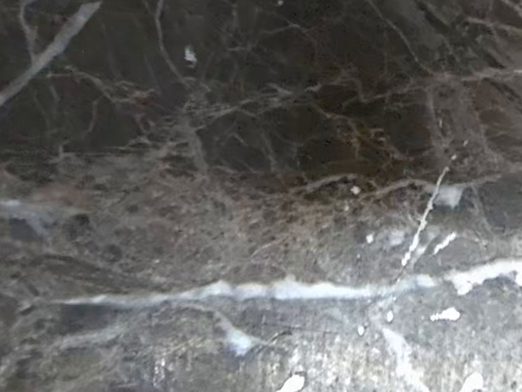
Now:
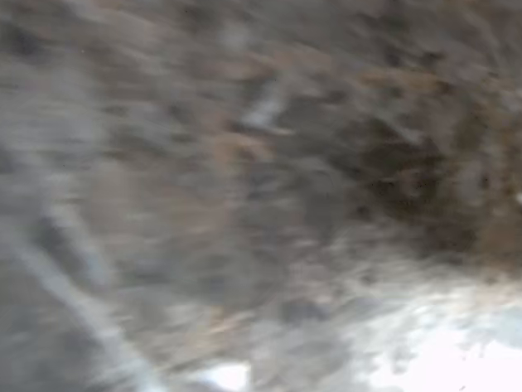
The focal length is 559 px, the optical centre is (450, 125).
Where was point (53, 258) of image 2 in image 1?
out of view
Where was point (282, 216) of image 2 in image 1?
out of view
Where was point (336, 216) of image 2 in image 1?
out of view
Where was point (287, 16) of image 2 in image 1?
out of view
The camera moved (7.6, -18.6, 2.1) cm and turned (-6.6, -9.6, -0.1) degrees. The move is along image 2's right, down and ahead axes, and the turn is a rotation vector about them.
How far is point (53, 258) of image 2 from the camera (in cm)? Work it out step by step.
Same point in image 1: out of view, so can't triangulate
Depth ≈ 11.3 cm
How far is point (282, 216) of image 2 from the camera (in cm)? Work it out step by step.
Same point in image 1: out of view, so can't triangulate
Depth ≈ 11.2 cm
